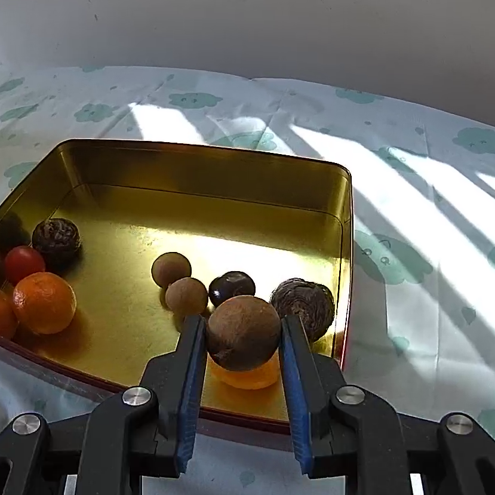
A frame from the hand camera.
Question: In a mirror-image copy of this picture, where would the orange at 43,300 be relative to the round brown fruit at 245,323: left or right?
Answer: right

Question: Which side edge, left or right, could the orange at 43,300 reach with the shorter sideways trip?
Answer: left

